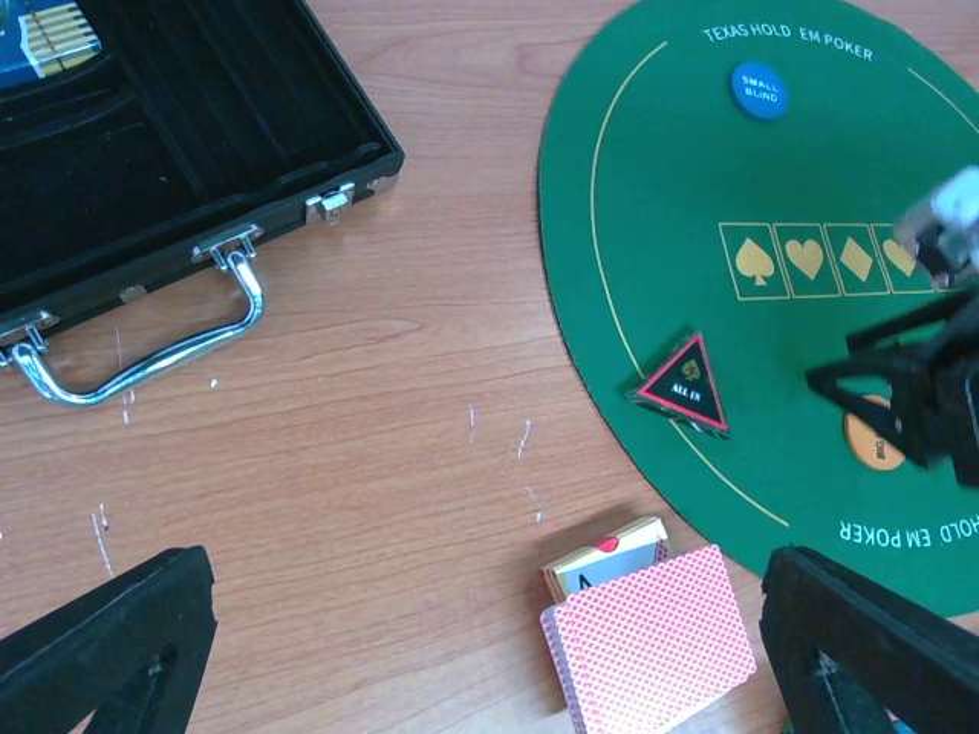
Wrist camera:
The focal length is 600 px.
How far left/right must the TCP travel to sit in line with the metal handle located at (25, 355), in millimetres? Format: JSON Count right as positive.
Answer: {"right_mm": -194}
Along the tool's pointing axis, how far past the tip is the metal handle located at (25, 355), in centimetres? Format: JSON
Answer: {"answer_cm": 15.4}
